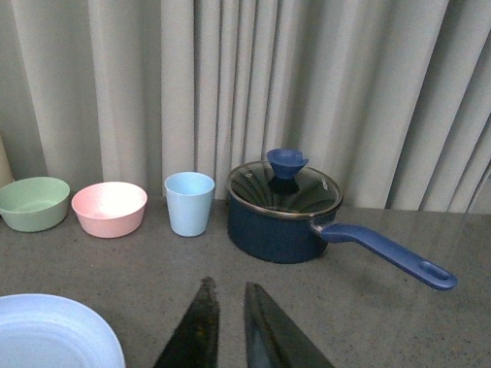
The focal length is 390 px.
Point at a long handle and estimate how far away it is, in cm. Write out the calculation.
Position in the image: (389, 254)
Endpoints: (323, 224), (456, 282)
Size in the image = √((456 − 323)² + (282 − 224)²) = 145 px
Physical size ≈ 16.8 cm
Depth = focal length × physical size ÷ size in the image = 390 × 16.8 ÷ 145 = 45.2 cm
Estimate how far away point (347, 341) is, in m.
0.43
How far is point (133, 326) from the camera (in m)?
0.45
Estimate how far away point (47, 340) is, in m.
0.41
